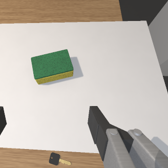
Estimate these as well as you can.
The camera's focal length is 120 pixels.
farther from viewpoint the sponge at <52, 66> vs the spot at pixel <37, 30>: spot at pixel <37, 30>
farther from viewpoint the spot at pixel <149, 3> vs the key at <57, 159>: spot at pixel <149, 3>
farther from viewpoint the spot at pixel <99, 54> vs the spot at pixel <67, 143>: spot at pixel <99, 54>
farther from viewpoint the spot at pixel <60, 155> vs the spot at pixel <32, 30>: spot at pixel <32, 30>
Distance (the spot at pixel <67, 143>, the spot at pixel <99, 54>) (cm): 25.2
the spot at pixel <93, 12> depth value (cm): 42.7
